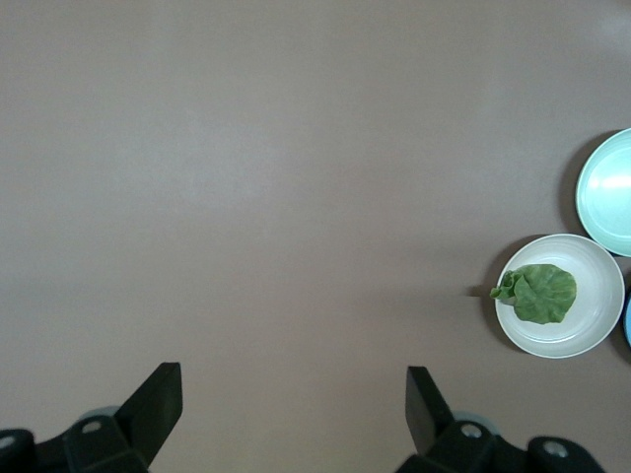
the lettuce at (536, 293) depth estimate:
23.4 in.
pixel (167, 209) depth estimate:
24.2 in.
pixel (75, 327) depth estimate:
25.2 in.
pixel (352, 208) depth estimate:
23.9 in.
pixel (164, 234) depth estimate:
24.4 in.
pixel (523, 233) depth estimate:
23.7 in.
